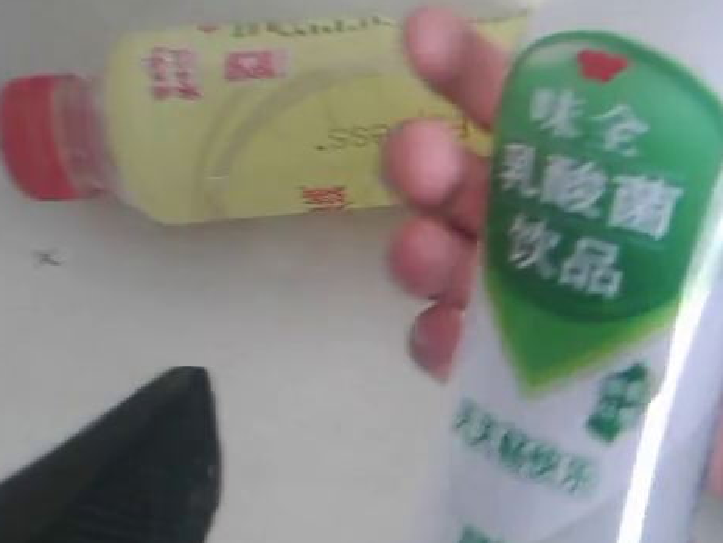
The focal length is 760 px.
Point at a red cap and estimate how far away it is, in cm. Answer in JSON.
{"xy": [27, 108], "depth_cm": 24.2}
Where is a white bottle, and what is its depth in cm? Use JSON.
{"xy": [661, 125], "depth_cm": 10.0}
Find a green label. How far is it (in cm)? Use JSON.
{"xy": [613, 140], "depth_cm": 10.0}
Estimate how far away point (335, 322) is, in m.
0.30
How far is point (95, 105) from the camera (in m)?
0.24
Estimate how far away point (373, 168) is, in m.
0.24
